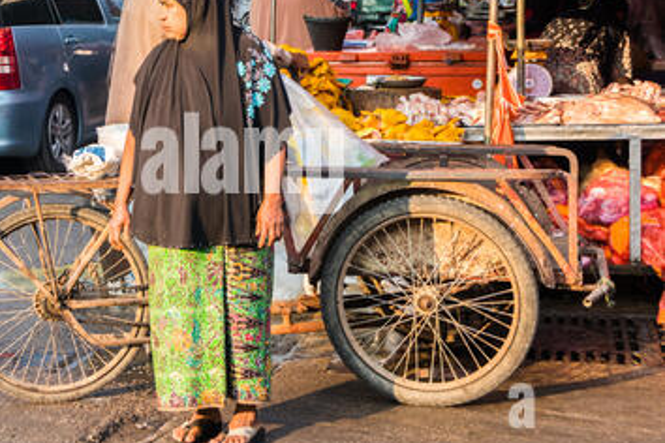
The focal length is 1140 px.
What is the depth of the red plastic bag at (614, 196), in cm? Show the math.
Opposite edges: (579, 213), (656, 183)
True span ≈ 38.3 cm
Span in pixels = √((656 - 579)² + (213 - 183)²) = 83 px
Distance from the camera = focal length · true span / span in pixels = 1140 · 38.3 / 83 = 526.0 cm
